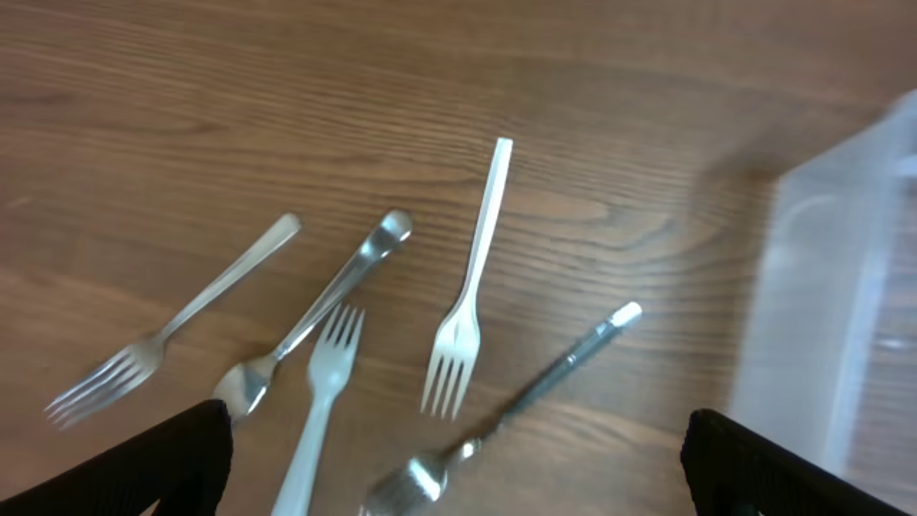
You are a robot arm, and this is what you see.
Input: With the picture turned half a revolution, where would the gripper lie relative to the metal handle seen at (390, 234), right or left?
Output: left
Input: Coming at the pale silvery utensil handle seen at (284, 228) from the side opposite the gripper: is that from the right or left in the image?
Output: left
Input: If this image were projected onto a see-through screen, is the pale silvery utensil handle seen at (284, 228) on the right or left for viewers behind the screen?
Output: right
